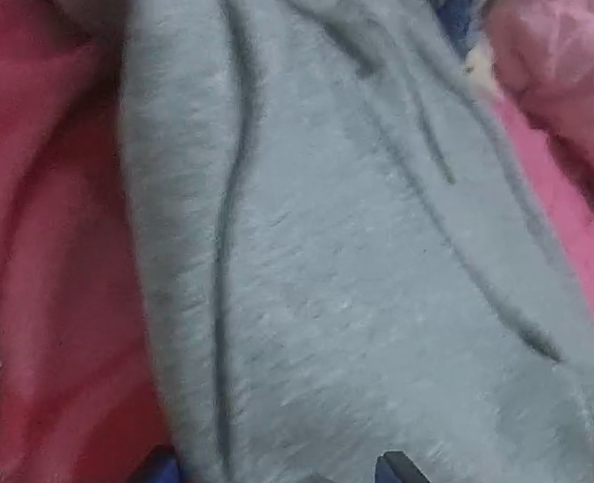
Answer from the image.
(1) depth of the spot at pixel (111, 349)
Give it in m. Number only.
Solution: 0.155
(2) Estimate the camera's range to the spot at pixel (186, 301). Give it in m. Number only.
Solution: 0.139
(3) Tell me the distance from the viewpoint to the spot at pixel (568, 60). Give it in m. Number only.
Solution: 0.714
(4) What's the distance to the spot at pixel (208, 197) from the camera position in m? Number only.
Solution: 0.144
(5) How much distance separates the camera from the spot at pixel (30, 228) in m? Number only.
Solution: 0.152
